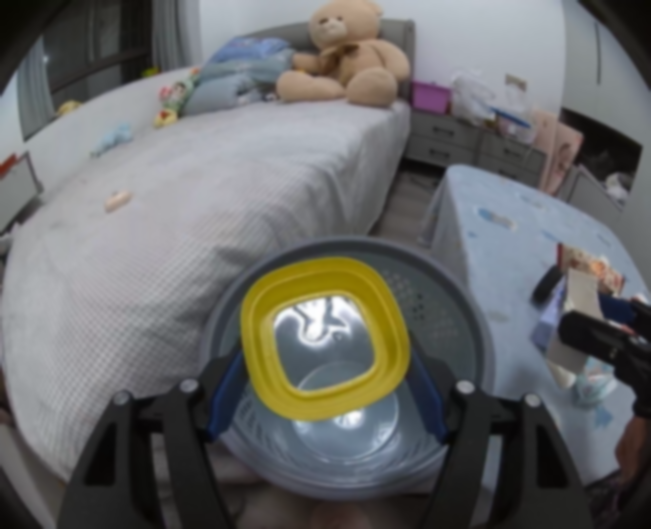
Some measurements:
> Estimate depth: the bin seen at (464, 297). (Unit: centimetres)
21.7 centimeters.
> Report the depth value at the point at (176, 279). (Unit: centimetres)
19.5 centimeters.
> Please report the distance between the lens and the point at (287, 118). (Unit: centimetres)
58.7 centimeters.
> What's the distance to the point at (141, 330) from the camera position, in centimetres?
15.9 centimeters.
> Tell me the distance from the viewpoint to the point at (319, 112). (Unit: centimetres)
67.5 centimeters.
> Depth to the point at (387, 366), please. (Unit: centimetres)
10.1 centimeters.
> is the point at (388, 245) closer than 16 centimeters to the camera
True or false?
False.
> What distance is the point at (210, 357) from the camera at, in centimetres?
18.8 centimeters.
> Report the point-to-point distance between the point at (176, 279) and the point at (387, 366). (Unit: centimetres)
18.9 centimeters.
